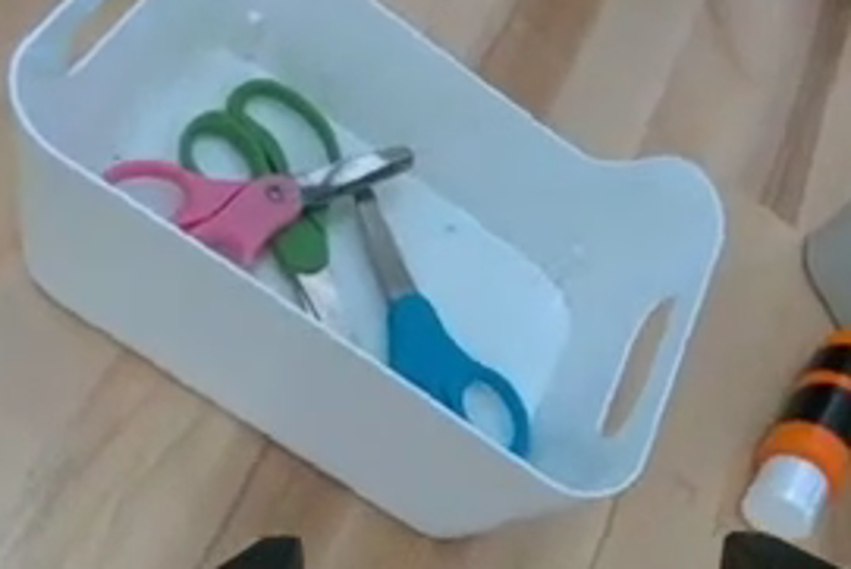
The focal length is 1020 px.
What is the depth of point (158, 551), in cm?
30.1
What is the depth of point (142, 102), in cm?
34.3
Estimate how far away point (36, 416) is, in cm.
29.9
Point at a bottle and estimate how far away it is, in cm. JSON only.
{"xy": [802, 451], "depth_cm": 39.1}
